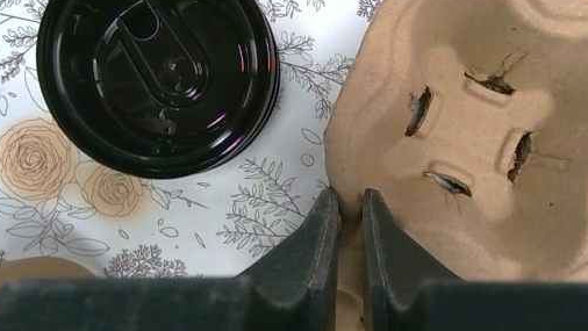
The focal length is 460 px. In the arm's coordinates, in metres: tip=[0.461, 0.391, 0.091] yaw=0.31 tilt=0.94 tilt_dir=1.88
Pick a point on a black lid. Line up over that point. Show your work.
Black lid: pixel (160, 73)
Where the gripper would land: (351, 200)
Error right in the picture ~ -0.079 m
Error up in the picture ~ 0.051 m
Picture right, in the arm's axes = (cos(yaw), sin(yaw)) = (cos(0.31), sin(0.31)) = (0.952, 0.305)
Picture up, in the arm's axes = (-sin(yaw), cos(yaw)) = (-0.305, 0.952)
Move = error right * picture right + error up * picture up = -0.079 * (0.952, 0.305) + 0.051 * (-0.305, 0.952) = (-0.091, 0.024) m
New position = tip + move = (0.461, 0.391) + (-0.091, 0.024) = (0.370, 0.415) m
Distance to move = sqrt((-0.091)**2 + 0.024**2) = 0.094 m
Already lined up (within 0.02 m)? 0.094 >= 0.02, so no
